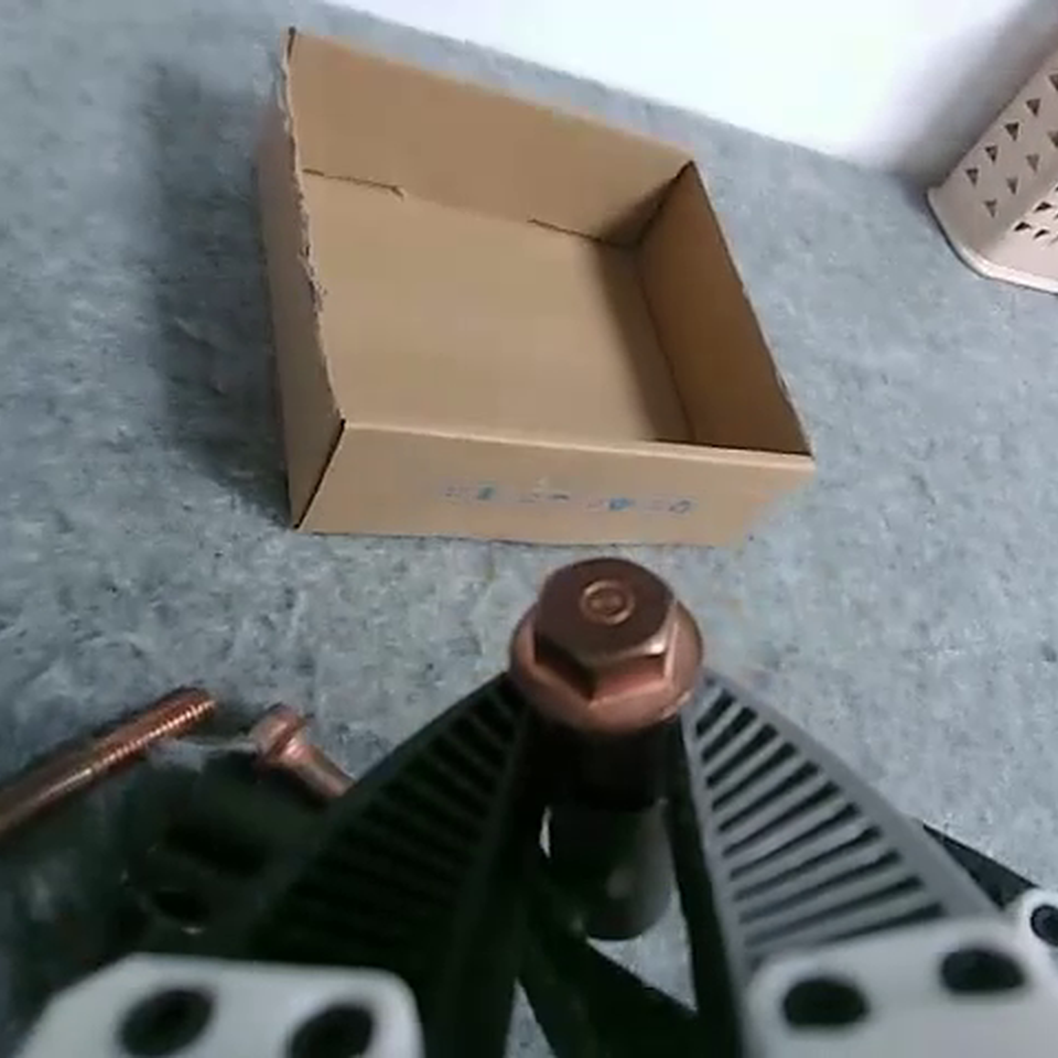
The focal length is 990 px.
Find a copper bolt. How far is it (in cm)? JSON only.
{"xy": [605, 655], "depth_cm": 10.6}
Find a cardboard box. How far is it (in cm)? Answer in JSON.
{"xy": [521, 342], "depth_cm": 34.9}
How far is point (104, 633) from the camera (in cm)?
22.9
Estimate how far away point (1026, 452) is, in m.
0.489
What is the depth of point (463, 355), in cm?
33.2
